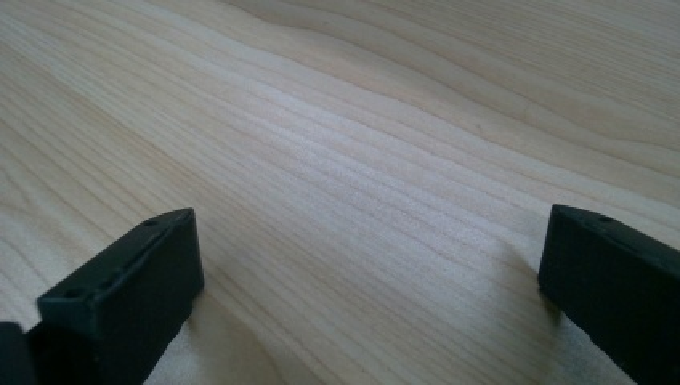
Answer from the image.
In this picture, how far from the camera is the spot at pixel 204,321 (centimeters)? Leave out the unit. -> 9.1
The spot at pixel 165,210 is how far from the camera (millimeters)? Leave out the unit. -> 105
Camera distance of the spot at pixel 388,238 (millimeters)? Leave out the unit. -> 101
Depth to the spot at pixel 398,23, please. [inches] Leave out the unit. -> 5.7
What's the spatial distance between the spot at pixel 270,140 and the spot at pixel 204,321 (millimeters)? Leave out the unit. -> 59
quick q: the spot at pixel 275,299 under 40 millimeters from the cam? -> Nope.
